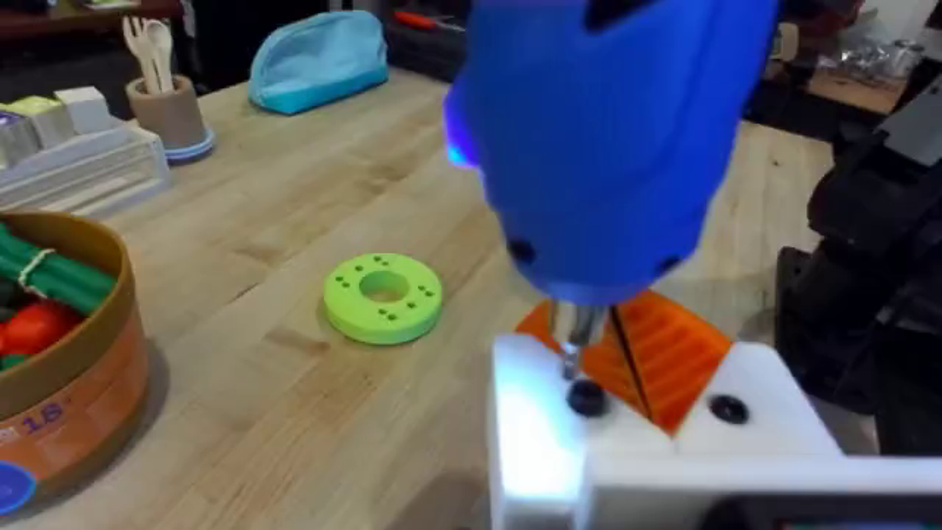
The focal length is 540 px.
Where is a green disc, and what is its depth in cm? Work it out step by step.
Location: (380, 287)
Endpoints: (324, 298), (442, 298)
Apparent size = 442 − 324 = 118 px
Real size ≈ 8.5 cm
Depth = focal length × real size ÷ apparent size = 540 × 8.5 ÷ 118 = 38.9 cm
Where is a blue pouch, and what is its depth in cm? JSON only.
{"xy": [318, 64], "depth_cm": 68.7}
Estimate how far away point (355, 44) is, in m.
0.727
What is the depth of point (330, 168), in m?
0.576
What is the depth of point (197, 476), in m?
0.290
